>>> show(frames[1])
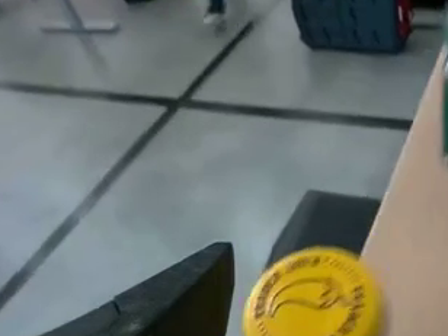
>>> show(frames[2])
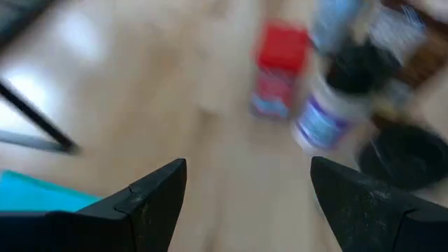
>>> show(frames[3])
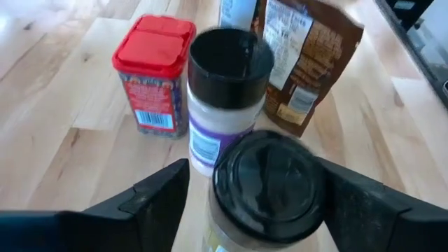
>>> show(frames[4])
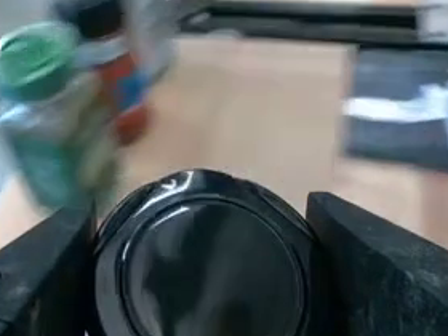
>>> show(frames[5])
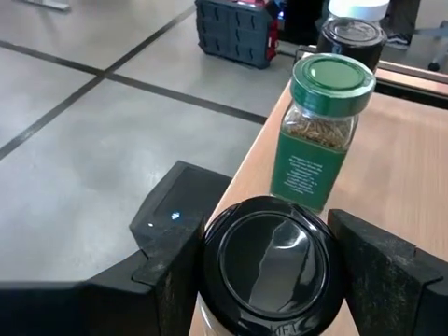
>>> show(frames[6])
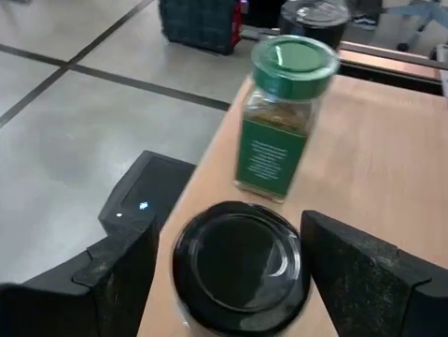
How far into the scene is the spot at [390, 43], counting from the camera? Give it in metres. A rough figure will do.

It's about 2.0 m away.

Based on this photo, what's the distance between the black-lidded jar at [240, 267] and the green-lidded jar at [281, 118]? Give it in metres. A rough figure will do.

0.1 m

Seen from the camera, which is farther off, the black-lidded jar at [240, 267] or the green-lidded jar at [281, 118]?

My answer is the green-lidded jar.

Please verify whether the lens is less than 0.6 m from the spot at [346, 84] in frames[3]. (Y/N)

Y

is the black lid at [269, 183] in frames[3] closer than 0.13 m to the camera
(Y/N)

Y

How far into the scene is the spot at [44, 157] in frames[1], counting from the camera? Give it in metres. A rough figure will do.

Somewhere near 2.3 m.

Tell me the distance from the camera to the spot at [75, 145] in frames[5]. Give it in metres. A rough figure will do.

Depth: 1.5 m.

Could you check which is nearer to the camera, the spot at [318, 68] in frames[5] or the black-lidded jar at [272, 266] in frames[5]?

It looks like the black-lidded jar at [272, 266] in frames[5] is nearer.

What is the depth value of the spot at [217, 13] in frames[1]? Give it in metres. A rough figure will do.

2.7 m, roughly.

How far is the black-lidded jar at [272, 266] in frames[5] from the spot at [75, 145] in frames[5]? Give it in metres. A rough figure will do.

Approximately 1.6 m.

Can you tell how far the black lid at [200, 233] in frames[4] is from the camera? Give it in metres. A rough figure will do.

The black lid at [200, 233] in frames[4] sits about 0.1 m away.

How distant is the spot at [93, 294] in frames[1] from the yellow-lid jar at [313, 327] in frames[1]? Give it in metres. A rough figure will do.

Best guess: 1.5 m.

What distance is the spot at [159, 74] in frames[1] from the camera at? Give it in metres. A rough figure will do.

The spot at [159, 74] in frames[1] sits about 2.5 m away.

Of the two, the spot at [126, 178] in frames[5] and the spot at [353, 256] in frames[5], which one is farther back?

It would be the spot at [126, 178] in frames[5].

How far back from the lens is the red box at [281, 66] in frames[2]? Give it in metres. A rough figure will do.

Approximately 0.2 m.

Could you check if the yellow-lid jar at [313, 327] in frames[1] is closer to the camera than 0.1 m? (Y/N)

N

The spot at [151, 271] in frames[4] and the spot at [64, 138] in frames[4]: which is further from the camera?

The spot at [64, 138] in frames[4] lies farther out.

